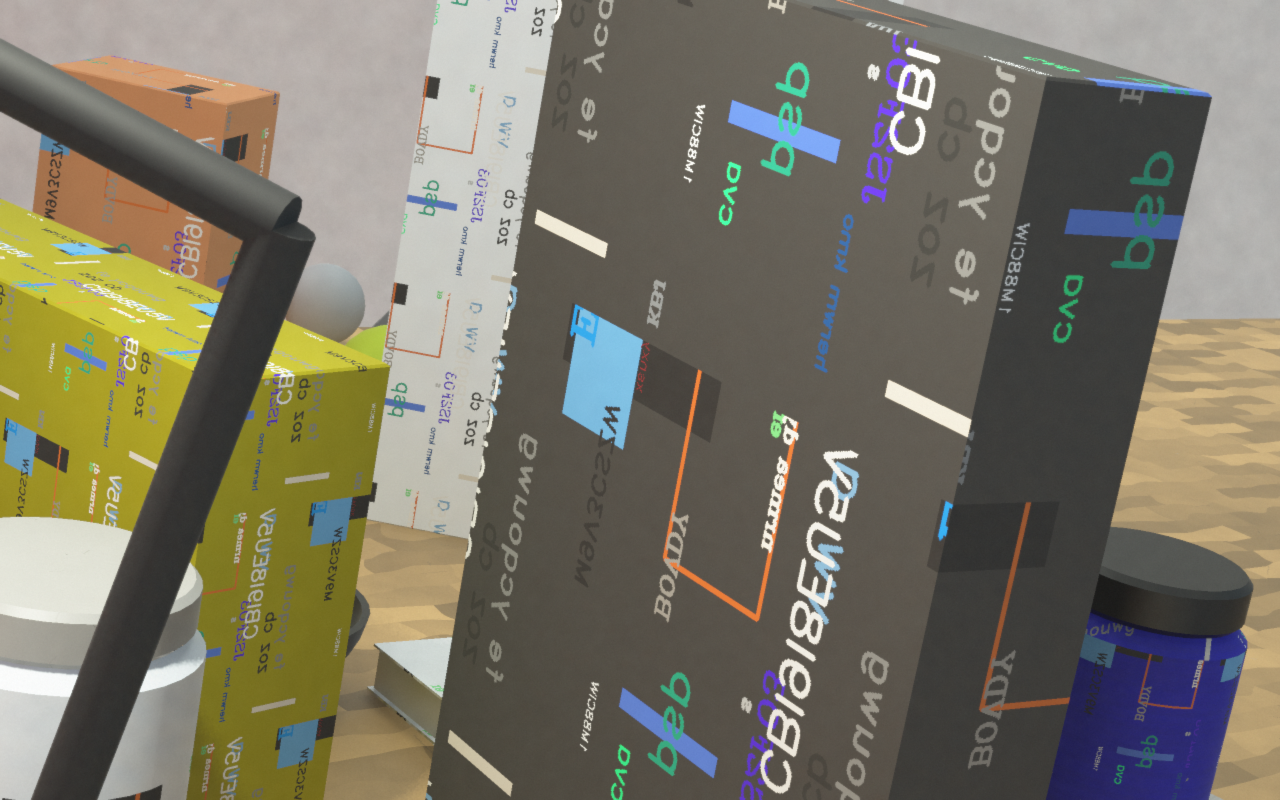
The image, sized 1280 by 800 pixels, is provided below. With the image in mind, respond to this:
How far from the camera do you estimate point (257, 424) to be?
70.0 centimetres

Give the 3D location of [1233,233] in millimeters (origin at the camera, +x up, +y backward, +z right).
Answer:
(255, -3733, 908)

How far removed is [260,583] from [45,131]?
297 mm

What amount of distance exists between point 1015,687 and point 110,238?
66.8 cm

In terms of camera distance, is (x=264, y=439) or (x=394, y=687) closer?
(x=264, y=439)

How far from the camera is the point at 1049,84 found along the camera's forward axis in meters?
0.544

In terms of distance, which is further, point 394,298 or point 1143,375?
point 394,298

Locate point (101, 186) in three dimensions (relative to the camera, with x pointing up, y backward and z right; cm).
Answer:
(10.1, -114.9, -25.4)

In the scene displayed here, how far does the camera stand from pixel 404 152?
3.846m

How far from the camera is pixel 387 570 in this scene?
104.5cm

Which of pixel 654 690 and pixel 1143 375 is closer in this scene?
pixel 1143 375

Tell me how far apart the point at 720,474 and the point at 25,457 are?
0.235m

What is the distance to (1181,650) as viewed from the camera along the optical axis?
28.20 inches

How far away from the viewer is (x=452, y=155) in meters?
1.060

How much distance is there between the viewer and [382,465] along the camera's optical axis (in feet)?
3.599

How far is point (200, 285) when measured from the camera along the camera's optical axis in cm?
78.6

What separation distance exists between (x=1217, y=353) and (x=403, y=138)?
2206 mm

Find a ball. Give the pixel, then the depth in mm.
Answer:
(327, 302), 1361 mm
